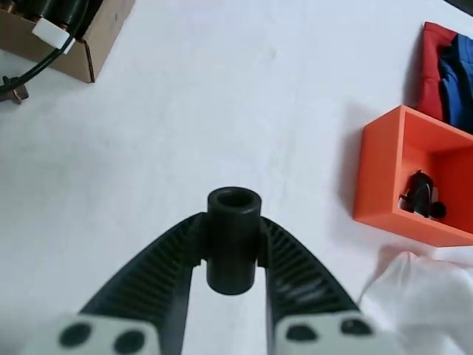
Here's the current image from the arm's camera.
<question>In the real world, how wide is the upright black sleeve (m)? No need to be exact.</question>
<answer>0.02</answer>
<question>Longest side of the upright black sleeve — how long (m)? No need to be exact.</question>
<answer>0.04</answer>
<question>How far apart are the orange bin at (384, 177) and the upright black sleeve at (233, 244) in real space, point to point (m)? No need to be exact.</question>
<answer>0.20</answer>
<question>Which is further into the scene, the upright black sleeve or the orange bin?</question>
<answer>orange bin</answer>
